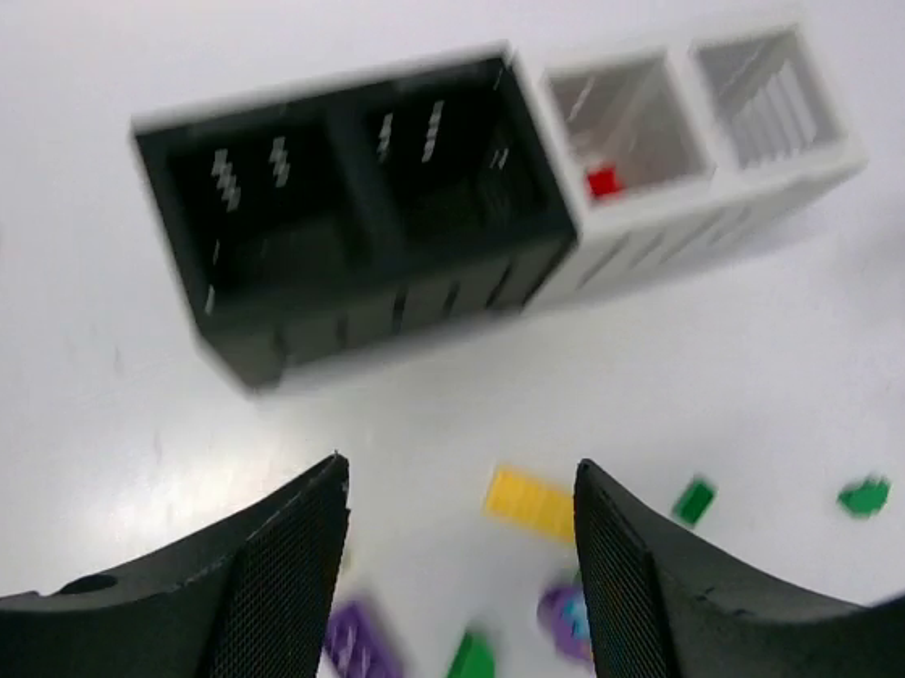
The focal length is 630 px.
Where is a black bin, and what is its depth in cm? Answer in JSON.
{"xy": [304, 246], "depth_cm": 40.1}
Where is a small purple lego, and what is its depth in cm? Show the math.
Pixel: (359, 652)
Opposite edges: (338, 672), (387, 645)
Span in pixels = sqrt((387 - 338)**2 + (672 - 645)**2) = 56 px
Actual span ~ 3.2 cm
Depth = focal length * actual span / span in pixels = 630 * 3.2 / 56 = 36.0 cm
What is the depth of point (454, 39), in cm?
45.8
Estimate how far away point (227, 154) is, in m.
0.309
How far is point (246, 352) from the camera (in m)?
0.316
